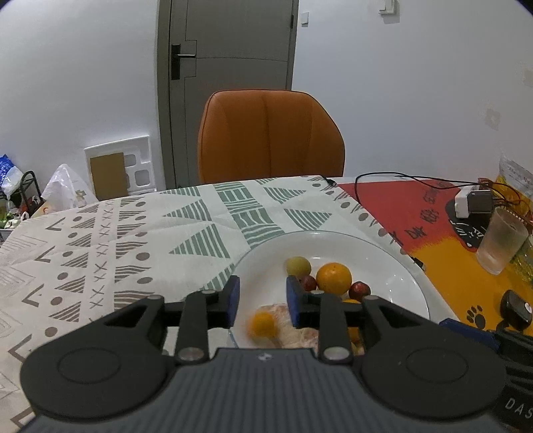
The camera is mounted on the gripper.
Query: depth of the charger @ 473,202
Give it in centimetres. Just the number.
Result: 40.6
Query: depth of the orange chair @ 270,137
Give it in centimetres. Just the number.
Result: 72.0
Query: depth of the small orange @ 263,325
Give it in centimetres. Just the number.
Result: 20.2
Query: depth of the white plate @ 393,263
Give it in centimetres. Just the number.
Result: 25.8
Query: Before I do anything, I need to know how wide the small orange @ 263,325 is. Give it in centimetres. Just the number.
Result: 2.6
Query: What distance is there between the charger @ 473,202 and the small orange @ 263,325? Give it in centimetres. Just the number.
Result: 53.0
